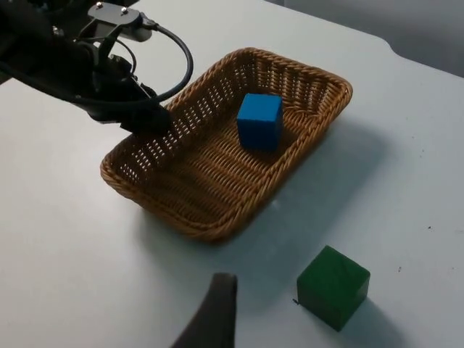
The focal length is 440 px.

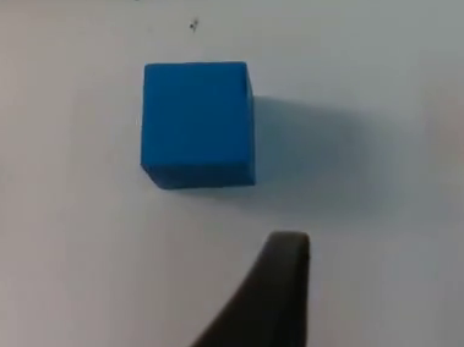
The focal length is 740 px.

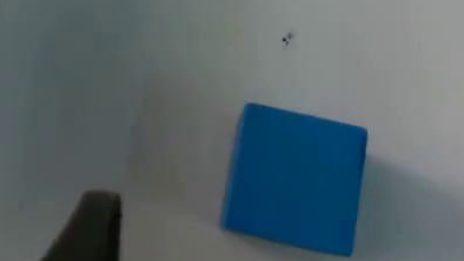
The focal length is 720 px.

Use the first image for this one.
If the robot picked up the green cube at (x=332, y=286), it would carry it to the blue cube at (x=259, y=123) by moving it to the left in the frame.
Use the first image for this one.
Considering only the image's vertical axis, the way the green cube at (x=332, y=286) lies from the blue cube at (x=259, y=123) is down.
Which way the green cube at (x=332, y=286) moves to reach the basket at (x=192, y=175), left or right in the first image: left.
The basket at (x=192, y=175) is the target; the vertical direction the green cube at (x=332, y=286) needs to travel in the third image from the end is up.
